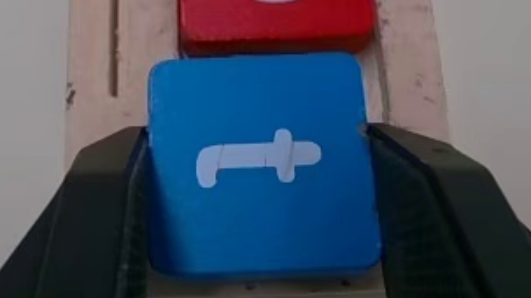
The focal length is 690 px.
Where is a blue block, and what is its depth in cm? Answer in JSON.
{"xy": [263, 188], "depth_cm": 9.1}
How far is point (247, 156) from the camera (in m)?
0.092
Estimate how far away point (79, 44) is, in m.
0.116
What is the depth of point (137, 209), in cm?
7.9
